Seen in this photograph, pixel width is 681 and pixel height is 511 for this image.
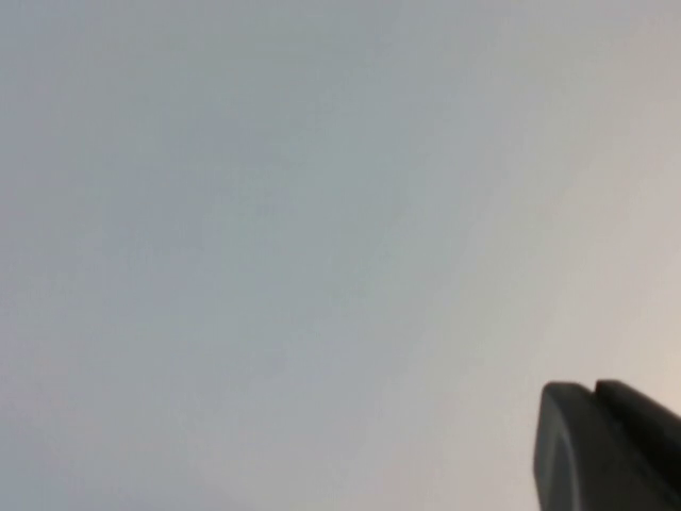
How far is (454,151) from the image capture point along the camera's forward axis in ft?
1.467

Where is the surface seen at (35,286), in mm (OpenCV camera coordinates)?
(-213, 16, 458)

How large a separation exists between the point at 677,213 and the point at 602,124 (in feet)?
0.284

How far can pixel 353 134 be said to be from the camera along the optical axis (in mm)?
440

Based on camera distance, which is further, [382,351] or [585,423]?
[382,351]

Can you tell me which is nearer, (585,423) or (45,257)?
(585,423)

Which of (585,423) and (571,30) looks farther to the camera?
(571,30)

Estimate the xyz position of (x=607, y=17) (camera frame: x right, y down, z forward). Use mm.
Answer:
(178, -163, 428)

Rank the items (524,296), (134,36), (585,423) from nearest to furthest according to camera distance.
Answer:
1. (585,423)
2. (134,36)
3. (524,296)

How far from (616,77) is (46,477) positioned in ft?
1.667

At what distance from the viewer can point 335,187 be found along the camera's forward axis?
17.69 inches

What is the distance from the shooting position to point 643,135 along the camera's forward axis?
0.452 meters

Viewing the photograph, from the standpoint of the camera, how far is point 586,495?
0.078m

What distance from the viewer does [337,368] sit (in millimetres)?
489

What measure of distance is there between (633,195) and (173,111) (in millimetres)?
327

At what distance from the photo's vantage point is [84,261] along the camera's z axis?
0.455 metres

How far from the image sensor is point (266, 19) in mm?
416

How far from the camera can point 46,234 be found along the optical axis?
0.448 meters

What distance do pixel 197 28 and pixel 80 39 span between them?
2.95 inches

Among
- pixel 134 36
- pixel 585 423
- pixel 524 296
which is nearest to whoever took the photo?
pixel 585 423

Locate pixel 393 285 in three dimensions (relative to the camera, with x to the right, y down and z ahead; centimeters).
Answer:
(4.2, 1.6, 47.2)

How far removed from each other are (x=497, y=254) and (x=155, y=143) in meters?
0.253

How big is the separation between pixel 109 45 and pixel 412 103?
201 mm
